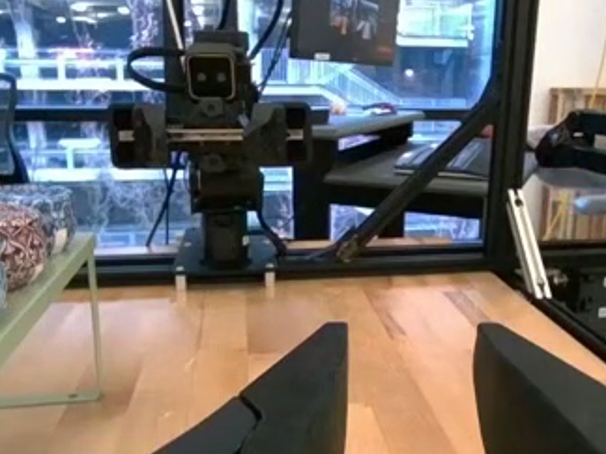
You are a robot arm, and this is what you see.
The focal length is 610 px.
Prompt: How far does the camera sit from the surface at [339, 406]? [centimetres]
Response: About 8.6 centimeters

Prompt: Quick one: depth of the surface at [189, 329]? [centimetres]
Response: About 64.5 centimeters

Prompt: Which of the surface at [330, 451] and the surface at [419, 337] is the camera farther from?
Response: The surface at [419, 337]

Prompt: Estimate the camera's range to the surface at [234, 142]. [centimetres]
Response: About 60.2 centimeters

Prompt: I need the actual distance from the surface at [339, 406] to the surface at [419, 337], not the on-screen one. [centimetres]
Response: About 55.1 centimeters

